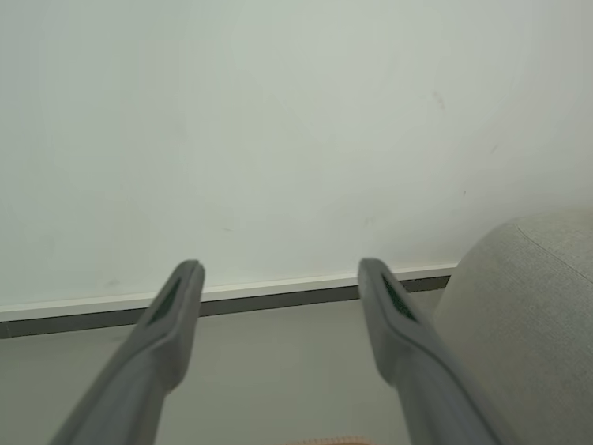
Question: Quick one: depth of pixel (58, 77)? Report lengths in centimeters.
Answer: Roughly 48.4 cm from the viewpoint.

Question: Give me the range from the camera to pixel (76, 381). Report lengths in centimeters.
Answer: Looks like 59.6 cm.

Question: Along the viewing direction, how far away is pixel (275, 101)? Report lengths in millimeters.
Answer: Roughly 595 mm from the viewpoint.

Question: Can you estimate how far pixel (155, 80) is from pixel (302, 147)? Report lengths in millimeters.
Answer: roughly 248 mm

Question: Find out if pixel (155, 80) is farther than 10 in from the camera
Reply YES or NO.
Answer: YES

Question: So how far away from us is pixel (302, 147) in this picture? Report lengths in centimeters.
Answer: It's about 64.8 cm away.

